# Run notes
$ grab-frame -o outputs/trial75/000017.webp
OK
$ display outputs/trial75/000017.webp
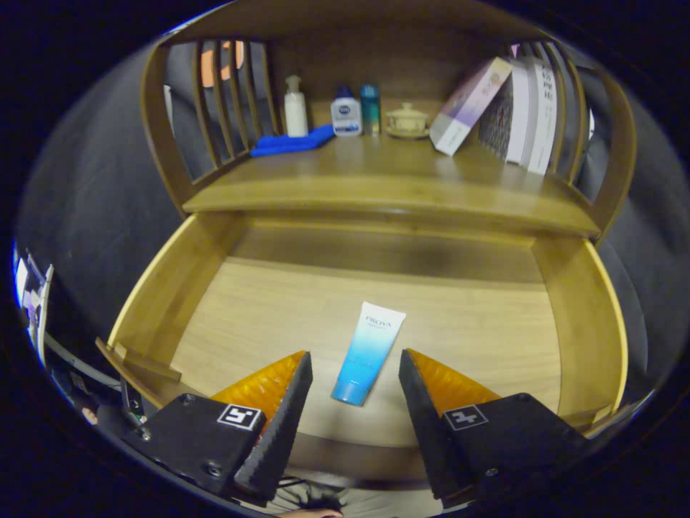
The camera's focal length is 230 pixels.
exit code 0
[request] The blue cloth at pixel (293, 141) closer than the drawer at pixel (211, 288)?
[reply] no
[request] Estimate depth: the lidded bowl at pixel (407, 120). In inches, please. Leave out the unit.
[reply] 13.1
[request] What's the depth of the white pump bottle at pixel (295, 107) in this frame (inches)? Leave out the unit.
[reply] 14.9
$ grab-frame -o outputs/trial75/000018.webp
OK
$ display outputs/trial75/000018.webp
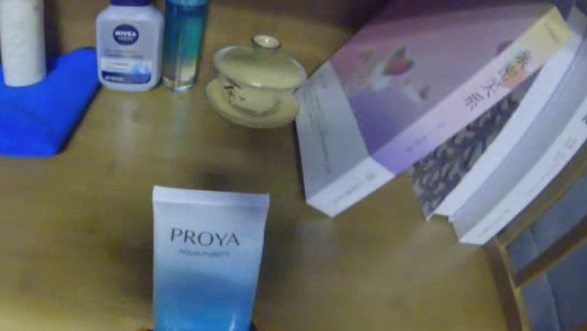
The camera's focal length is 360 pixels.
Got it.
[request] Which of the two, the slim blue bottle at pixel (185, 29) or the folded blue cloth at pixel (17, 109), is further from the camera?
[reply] slim blue bottle
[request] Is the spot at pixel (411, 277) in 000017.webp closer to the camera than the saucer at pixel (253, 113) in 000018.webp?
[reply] yes
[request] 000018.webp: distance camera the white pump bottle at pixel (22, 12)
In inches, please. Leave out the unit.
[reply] 9.1
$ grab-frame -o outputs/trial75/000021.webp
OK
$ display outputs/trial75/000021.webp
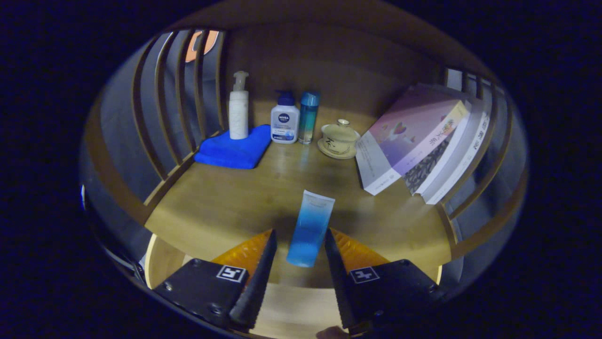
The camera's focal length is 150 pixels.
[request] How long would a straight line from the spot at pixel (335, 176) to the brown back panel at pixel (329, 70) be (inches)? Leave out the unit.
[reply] 9.9
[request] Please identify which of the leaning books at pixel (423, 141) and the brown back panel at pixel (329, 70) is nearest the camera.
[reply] leaning books
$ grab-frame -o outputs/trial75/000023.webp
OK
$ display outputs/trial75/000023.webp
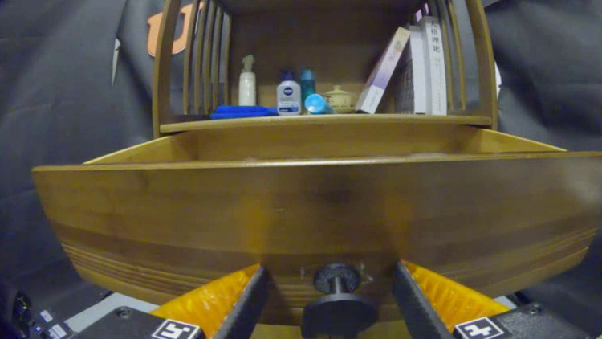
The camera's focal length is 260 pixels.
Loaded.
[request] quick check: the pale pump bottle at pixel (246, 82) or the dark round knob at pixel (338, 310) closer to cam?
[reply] dark round knob
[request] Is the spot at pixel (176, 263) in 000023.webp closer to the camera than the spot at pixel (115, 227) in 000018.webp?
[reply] yes
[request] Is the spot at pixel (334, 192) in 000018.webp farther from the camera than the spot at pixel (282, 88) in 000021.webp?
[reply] no
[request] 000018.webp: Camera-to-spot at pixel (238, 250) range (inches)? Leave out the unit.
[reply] 4.7
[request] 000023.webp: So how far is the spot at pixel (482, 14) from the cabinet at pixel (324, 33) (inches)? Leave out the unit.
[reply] 17.6
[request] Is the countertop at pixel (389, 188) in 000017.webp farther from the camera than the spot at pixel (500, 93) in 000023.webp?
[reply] no
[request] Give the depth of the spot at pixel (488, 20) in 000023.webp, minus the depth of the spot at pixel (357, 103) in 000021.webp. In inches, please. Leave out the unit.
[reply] 15.8
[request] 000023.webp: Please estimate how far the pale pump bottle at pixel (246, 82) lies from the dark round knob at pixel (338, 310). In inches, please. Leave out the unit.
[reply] 25.4
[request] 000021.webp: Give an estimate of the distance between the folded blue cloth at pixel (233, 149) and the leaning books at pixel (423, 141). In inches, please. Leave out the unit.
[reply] 12.2
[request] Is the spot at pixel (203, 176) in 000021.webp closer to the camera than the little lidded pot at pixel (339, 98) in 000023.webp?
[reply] yes
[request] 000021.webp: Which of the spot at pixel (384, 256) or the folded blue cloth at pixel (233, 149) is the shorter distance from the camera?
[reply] spot at pixel (384, 256)
